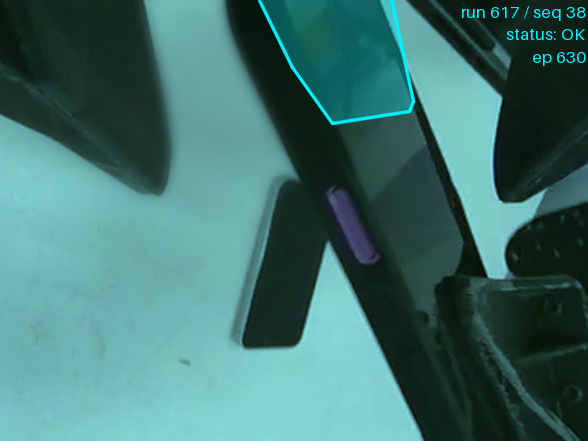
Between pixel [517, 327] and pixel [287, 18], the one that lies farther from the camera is pixel [517, 327].
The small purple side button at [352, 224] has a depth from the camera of 13.5 cm.
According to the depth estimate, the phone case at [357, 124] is 13.9 cm from the camera.
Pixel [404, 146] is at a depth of 16.6 cm.
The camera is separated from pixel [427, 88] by 64.1 cm.
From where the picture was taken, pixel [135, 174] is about 12.5 cm away.
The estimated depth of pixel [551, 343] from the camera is 22.8 cm.
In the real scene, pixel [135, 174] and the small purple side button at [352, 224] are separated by 4.1 cm, point to point.
